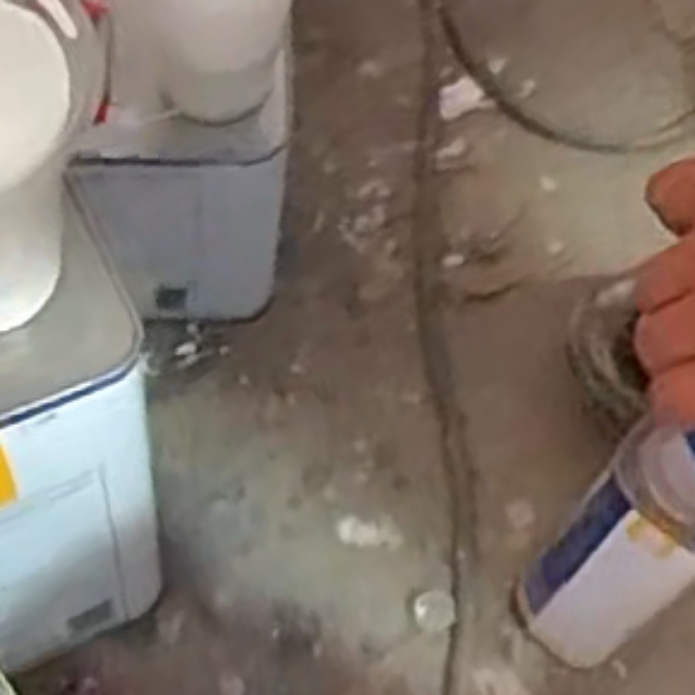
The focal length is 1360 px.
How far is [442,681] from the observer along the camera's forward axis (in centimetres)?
64.8

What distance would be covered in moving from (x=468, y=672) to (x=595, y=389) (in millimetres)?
150

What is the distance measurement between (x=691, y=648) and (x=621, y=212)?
26.1cm

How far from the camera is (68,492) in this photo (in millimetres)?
483

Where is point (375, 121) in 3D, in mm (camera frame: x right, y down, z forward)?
(15, -133, 831)

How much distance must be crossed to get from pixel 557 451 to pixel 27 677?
0.984ft

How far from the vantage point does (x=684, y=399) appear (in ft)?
1.54

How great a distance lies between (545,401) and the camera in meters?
0.74

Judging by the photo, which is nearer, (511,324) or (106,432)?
(106,432)

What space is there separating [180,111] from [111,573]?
212mm

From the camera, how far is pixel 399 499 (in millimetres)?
700

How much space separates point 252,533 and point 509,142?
0.948 feet

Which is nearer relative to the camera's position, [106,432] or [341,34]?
[106,432]

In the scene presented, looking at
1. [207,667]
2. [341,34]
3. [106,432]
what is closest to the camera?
[106,432]

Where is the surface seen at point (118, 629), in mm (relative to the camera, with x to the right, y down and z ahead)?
(-110, 136, 640)

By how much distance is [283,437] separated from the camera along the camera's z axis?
0.71 metres

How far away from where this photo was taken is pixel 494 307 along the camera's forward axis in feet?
2.50

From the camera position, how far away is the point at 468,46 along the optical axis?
84.9cm

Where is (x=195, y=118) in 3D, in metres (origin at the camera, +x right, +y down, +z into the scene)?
(-0.070, -0.103, 0.626)

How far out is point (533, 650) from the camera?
2.187 feet

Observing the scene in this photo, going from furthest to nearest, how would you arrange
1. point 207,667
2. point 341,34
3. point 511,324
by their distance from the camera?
point 341,34 > point 511,324 > point 207,667

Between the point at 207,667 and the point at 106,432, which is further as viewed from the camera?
the point at 207,667

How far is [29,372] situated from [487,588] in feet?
1.09
